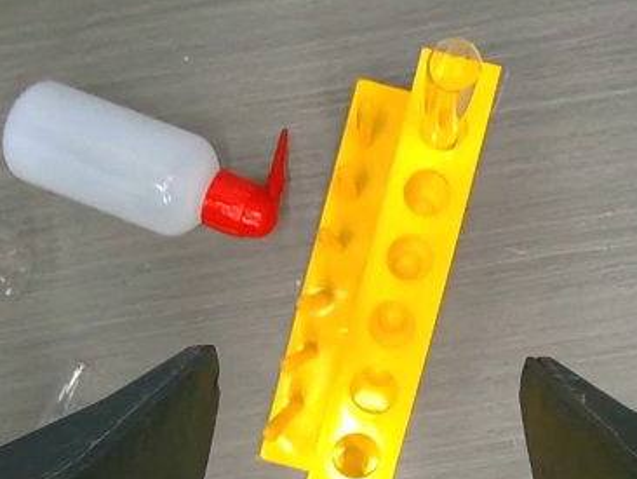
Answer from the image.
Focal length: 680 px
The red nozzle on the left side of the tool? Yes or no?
Yes.
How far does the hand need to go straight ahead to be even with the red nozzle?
About 0.190 meters.
